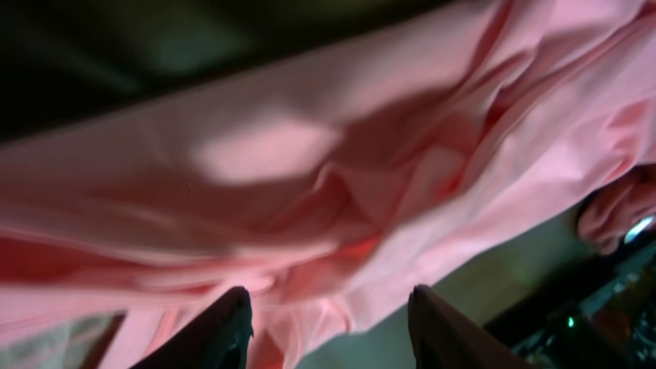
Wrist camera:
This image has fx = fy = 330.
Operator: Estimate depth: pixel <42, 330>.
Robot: That's 5.1 in.
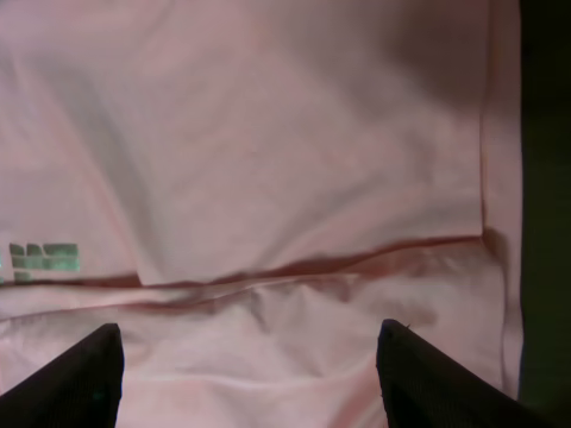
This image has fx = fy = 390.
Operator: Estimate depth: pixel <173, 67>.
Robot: That's 8.5 in.
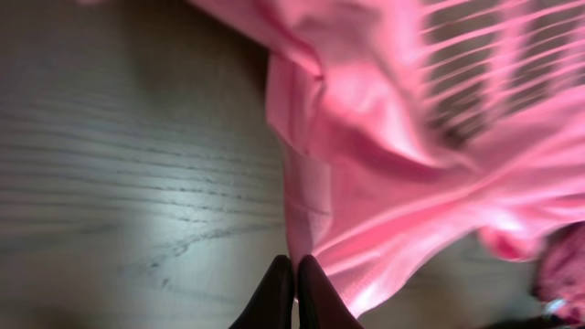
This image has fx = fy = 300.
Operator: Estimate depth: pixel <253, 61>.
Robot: That's 5.9 in.
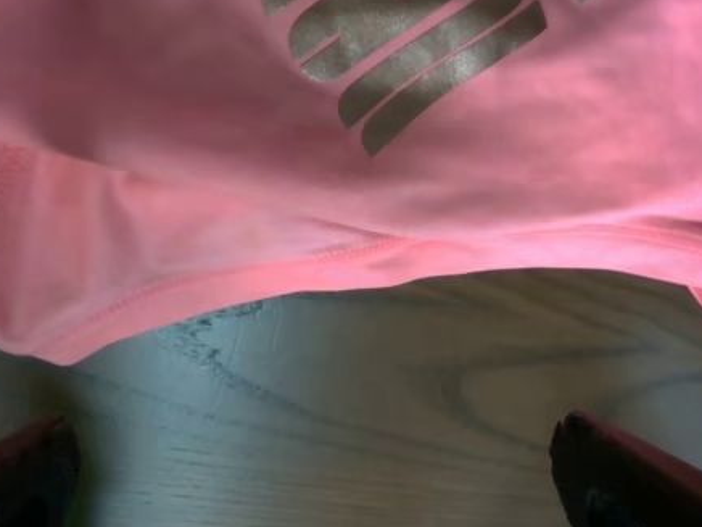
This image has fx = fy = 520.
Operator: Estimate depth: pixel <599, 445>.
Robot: That's 3.3 in.
